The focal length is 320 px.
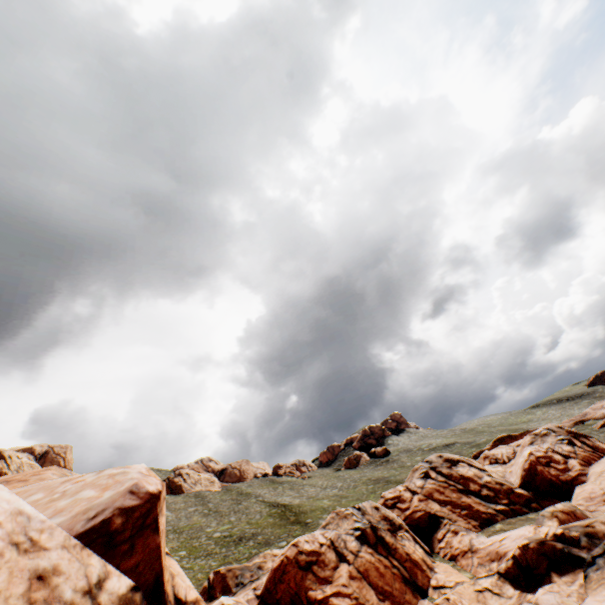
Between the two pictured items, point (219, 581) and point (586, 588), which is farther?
point (219, 581)

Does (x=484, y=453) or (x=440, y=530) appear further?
(x=484, y=453)

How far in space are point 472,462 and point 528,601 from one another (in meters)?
25.0

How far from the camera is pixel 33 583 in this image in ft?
19.5

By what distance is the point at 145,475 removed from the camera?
12.6 metres

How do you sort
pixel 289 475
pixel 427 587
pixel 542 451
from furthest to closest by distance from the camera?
pixel 289 475, pixel 542 451, pixel 427 587

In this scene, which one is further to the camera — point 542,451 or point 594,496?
point 542,451

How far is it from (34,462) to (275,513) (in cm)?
6614

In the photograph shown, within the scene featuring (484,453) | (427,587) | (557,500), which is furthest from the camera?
(484,453)

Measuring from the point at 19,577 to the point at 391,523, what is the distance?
33.3 meters

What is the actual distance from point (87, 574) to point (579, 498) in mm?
41569

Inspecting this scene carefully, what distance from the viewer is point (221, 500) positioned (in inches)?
2655

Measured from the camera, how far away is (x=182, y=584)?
12.3 metres

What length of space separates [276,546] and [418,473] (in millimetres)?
21381

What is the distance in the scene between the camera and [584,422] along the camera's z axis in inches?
2343

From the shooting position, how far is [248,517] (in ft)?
185

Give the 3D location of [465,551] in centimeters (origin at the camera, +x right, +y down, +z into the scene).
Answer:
(1446, 2205, 2861)

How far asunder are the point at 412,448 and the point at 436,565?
55.8m

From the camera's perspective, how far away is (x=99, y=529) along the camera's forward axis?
999cm

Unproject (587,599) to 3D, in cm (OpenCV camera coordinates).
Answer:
(1650, 1719, 1871)

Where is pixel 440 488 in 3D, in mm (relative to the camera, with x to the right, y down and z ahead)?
(16148, 21724, 37565)

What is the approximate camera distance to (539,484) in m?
35.9

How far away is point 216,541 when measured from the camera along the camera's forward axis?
48.5 meters
